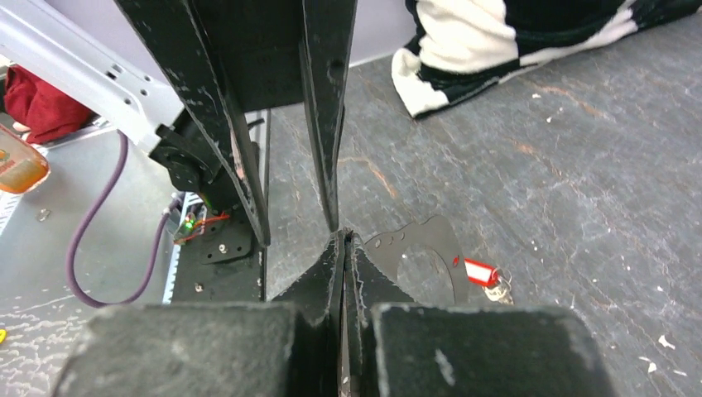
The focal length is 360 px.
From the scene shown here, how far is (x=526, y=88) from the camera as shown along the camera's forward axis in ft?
1.588

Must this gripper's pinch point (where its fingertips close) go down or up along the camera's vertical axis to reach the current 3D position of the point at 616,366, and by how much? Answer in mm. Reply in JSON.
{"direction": "down", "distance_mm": 118}

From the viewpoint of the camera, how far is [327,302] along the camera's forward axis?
77 mm

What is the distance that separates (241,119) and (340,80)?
0.050 m

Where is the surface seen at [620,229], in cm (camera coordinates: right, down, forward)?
(26.5, 2.9, 34.6)

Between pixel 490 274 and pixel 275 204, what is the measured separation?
10.88 inches

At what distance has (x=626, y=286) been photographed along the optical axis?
317 millimetres

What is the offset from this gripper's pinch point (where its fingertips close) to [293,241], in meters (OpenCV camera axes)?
(-0.066, 0.034, 0.283)

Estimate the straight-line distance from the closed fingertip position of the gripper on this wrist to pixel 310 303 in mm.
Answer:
73

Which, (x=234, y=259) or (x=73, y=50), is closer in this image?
(x=73, y=50)

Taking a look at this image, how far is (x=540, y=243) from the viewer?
0.358 meters

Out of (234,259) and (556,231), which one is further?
(234,259)

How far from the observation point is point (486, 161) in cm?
43.2

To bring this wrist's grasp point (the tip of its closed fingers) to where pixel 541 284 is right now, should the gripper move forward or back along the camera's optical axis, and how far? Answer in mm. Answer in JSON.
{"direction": "forward", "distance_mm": 186}

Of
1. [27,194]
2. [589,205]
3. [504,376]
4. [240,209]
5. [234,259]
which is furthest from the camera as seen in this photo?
[27,194]

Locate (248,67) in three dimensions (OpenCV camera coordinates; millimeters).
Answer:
(-47, -62, 167)

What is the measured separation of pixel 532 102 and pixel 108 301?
60.1cm

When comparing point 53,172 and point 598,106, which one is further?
point 53,172

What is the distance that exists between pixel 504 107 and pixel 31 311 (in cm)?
68.2

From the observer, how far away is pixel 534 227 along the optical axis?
1.211ft

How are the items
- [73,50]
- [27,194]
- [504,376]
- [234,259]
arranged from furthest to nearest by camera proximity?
[27,194]
[234,259]
[73,50]
[504,376]

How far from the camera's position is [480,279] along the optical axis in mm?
348

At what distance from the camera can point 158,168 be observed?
22.77 inches

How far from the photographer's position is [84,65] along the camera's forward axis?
0.327m

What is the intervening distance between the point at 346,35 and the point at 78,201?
24.74 inches

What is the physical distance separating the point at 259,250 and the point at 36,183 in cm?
48.9

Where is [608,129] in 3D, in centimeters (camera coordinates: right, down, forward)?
(30.3, -8.2, 41.6)
